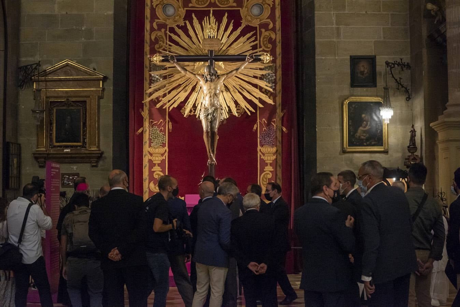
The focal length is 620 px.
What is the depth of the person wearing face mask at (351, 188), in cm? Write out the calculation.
Edges: (344, 170), (355, 206)
Real size: about 35.2 cm
Size in pixels = sqrt((355 - 344)^2 + (206 - 170)^2) = 38 px
Distance from the camera = focal length * real size / size in pixels = 620 * 35.2 / 38 = 574.3 cm
